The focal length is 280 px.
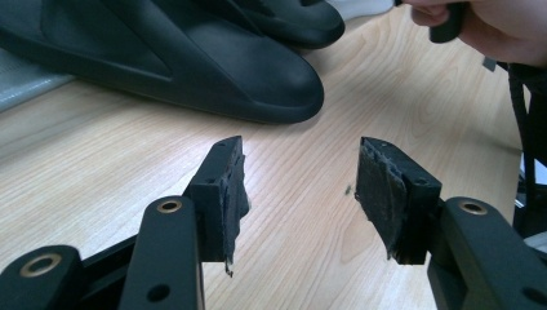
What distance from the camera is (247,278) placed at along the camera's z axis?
0.585ft

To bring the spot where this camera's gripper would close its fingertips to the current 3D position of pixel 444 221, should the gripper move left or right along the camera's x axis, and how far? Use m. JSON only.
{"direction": "right", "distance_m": 0.033}

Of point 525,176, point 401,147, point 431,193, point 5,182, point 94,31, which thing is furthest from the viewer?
point 525,176

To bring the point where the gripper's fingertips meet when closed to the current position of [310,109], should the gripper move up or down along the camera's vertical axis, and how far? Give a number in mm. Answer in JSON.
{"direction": "up", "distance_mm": 43}

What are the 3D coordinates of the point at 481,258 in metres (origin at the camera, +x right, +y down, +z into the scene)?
(0.041, 0.020, 0.054)

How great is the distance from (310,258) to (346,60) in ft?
0.799

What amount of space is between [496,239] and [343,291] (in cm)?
15.4

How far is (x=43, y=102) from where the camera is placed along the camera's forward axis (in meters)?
0.196

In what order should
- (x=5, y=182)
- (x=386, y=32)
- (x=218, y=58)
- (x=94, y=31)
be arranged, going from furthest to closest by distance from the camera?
1. (x=386, y=32)
2. (x=218, y=58)
3. (x=94, y=31)
4. (x=5, y=182)

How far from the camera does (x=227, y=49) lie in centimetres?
23.9

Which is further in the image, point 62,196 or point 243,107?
point 243,107

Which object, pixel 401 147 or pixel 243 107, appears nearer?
pixel 243 107

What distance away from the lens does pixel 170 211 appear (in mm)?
70

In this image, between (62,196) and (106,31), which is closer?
(62,196)

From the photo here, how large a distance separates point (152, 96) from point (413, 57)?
1.170 feet

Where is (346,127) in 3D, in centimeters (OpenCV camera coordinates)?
(7.2, -2.8, 27.8)

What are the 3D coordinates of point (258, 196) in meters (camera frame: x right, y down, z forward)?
(-0.011, 0.031, 0.210)

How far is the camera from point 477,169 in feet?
1.011

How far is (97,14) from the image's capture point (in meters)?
0.203

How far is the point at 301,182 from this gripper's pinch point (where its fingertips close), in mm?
119

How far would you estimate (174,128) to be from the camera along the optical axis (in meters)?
0.218

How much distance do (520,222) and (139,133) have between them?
37.7cm

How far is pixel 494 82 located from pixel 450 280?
0.501 metres

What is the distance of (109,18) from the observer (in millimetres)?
204

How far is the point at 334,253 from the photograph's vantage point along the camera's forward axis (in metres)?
0.205

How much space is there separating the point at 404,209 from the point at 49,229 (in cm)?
18.6

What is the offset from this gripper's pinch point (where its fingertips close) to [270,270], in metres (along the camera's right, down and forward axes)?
(-0.012, 0.074, 0.074)
